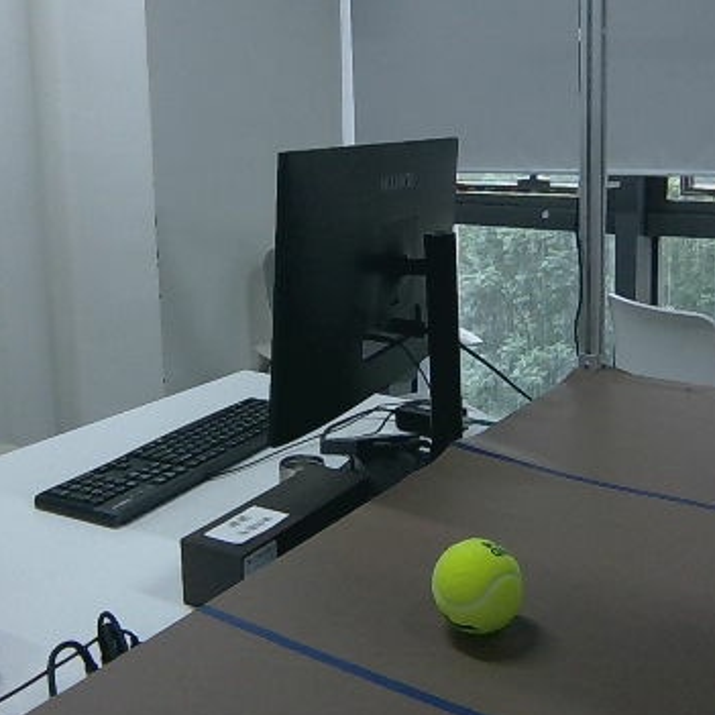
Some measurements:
Quick check: width of the tennis ball? (Unit: cm) Use a full sentence. -> The width of the tennis ball is 6.7cm.
From the camera's point of view, which is nearer: the tennis ball or the black box? Use a full sentence. -> In the comparison between the tennis ball and the black box, the closer to the camera is the tennis ball.
Give me the range from the camera to the monitor at (363, 304). (Unit: cm) Use a full sentence. -> From the lens, the monitor at (363, 304) is about 115.6cm away.
Taking depth into account, what's the distance between the monitor at (363, 304) and the black box at (241, 542)? (Unit: cm) Use a full sentence. -> A straight line from the monitor at (363, 304) to the black box at (241, 542) would be 32.7cm long.
